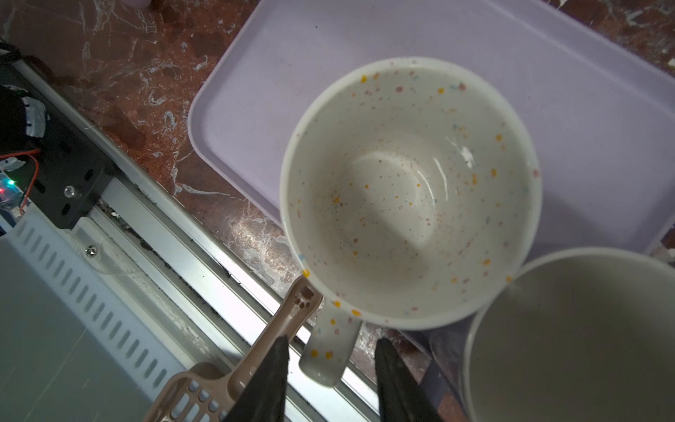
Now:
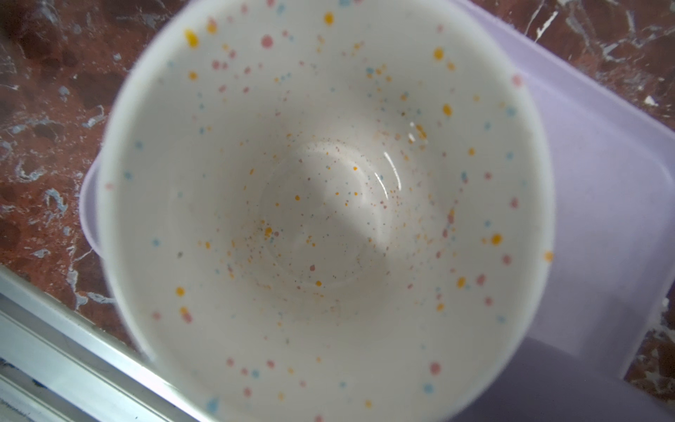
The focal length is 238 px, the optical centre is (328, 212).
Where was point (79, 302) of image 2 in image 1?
[176, 190]
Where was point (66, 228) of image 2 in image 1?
[174, 138]
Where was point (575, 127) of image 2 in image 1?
[588, 83]
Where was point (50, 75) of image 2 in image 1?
[177, 34]
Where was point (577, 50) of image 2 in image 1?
[600, 16]
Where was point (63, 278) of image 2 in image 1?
[168, 172]
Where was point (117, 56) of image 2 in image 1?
[220, 21]
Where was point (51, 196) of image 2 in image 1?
[167, 116]
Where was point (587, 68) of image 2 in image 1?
[609, 32]
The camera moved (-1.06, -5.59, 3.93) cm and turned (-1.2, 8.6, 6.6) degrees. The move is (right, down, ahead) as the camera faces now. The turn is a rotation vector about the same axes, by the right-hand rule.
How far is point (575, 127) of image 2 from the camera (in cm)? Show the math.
Same point in image 1: (588, 83)
Lens distortion: small, but non-square pixels can throw off triangulation
Estimated depth ≈ 14.5 cm
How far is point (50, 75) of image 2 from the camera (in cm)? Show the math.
Same point in image 1: (177, 34)
Lens distortion: small, but non-square pixels can throw off triangulation
Estimated depth ≈ 14.7 cm
